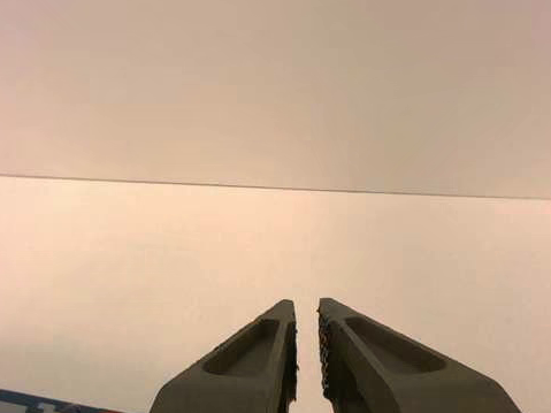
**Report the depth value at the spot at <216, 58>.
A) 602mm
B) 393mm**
A

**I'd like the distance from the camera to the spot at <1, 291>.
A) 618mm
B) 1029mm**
A

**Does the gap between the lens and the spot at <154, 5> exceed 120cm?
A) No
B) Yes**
A

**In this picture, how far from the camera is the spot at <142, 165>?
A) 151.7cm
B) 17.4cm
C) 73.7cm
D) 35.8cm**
C

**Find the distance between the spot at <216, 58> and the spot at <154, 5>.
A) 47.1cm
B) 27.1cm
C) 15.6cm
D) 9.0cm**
D

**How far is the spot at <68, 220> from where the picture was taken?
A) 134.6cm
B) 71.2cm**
B

